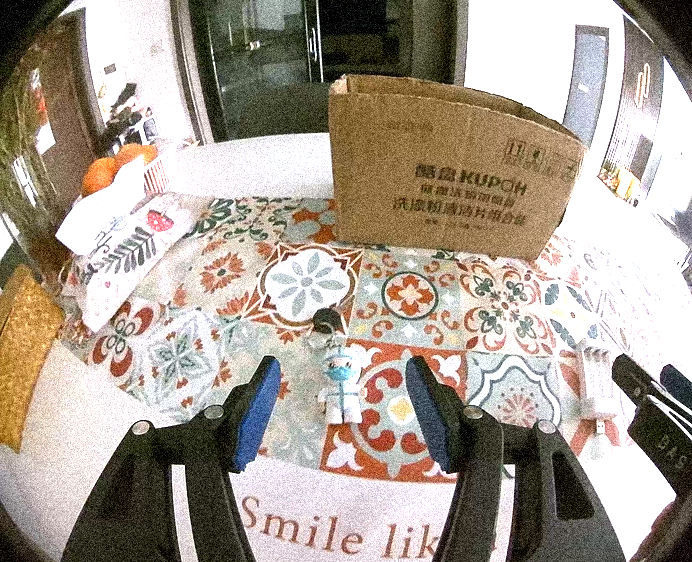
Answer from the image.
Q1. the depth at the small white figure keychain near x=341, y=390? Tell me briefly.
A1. Estimated at 15.7 centimeters.

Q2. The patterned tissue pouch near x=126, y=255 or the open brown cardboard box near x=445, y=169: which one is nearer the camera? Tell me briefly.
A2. The open brown cardboard box, I think.

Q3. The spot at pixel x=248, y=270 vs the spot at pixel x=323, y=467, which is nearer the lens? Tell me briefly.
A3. That would be the spot at pixel x=323, y=467.

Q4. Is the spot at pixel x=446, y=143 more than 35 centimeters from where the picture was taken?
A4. nope

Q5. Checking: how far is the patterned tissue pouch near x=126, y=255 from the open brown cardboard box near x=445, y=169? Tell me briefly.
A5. Approximately 32.5 centimeters.

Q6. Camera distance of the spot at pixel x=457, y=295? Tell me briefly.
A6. It's roughly 22.2 centimeters from the lens.

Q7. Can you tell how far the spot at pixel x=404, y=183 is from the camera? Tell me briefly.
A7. That's 20.1 centimeters.

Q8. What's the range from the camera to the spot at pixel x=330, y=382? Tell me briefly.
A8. Roughly 16.0 centimeters from the viewpoint.

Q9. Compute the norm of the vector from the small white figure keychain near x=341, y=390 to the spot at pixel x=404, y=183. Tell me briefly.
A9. Close to 16.5 centimeters.

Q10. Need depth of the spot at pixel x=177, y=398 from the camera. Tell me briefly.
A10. It's 16.9 centimeters away.

